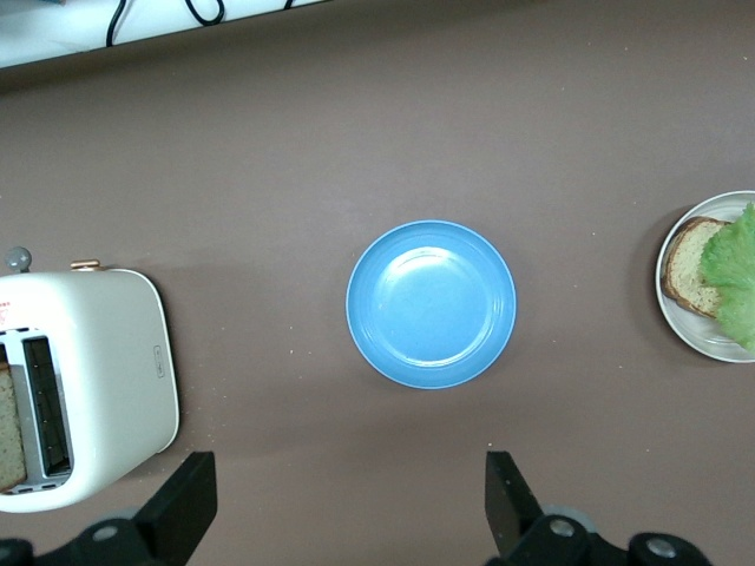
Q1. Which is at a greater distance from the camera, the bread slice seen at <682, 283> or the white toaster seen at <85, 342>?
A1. bread slice

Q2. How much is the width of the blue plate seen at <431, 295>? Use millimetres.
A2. 199

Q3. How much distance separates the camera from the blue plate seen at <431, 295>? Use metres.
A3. 0.551

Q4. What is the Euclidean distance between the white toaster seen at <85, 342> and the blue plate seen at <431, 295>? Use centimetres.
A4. 36.1

